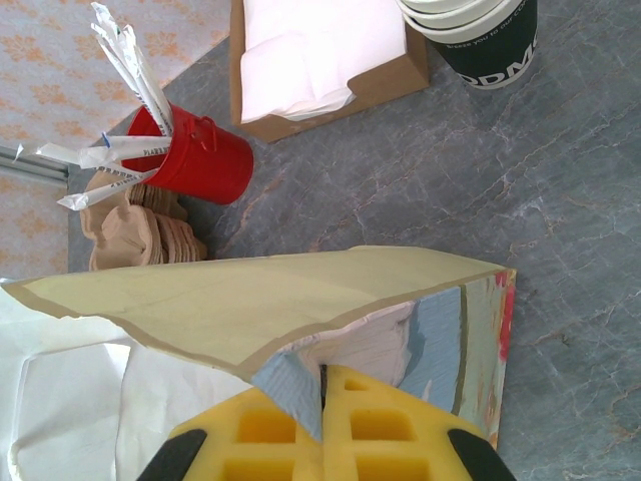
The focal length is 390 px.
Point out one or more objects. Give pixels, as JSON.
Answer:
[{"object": "paper bag", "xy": [250, 301]}]

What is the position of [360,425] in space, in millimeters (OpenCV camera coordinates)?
(7, 35, 72)

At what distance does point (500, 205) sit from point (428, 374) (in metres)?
0.23

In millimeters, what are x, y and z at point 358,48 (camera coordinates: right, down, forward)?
(31, -176, 364)

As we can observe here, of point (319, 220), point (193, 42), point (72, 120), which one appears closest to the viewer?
point (319, 220)

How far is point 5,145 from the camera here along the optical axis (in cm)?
73.9

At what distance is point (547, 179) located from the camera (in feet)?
0.99

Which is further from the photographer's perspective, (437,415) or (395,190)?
(395,190)

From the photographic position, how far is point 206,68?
0.57 m

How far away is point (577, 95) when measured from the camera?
299mm

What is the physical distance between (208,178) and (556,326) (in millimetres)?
364

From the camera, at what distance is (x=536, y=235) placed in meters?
0.30

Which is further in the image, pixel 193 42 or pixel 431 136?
pixel 193 42

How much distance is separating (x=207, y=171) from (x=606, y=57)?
1.235 feet

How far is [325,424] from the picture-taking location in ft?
0.21

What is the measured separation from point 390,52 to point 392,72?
1.6cm

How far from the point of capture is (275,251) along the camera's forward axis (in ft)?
1.46

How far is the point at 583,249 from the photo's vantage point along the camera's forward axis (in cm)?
28.2
